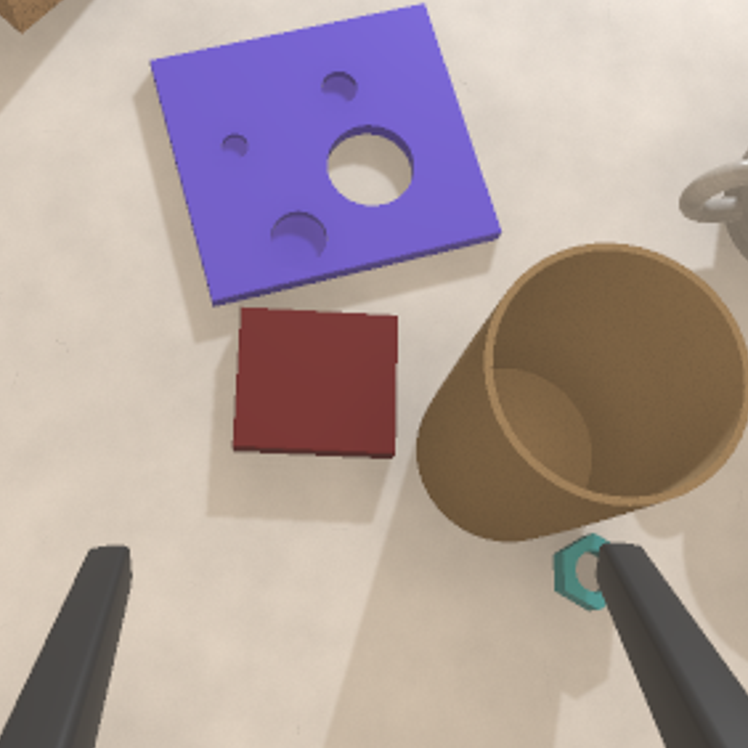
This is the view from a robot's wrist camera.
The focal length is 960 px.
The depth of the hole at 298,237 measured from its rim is 0.2in.
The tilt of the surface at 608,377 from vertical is 1°.
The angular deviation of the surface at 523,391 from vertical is 90°.
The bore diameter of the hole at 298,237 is 0.9in.
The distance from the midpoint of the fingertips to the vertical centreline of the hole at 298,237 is 5.9in.
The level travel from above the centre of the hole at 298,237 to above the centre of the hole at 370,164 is 1.8in.
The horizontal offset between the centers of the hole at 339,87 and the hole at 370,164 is 1.5in.
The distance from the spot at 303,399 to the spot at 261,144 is 4.5in.
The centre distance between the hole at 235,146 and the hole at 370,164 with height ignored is 2.3in.
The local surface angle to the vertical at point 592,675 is 90°.
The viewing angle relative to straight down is 16°.
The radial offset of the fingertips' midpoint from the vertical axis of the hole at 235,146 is 7.7in.
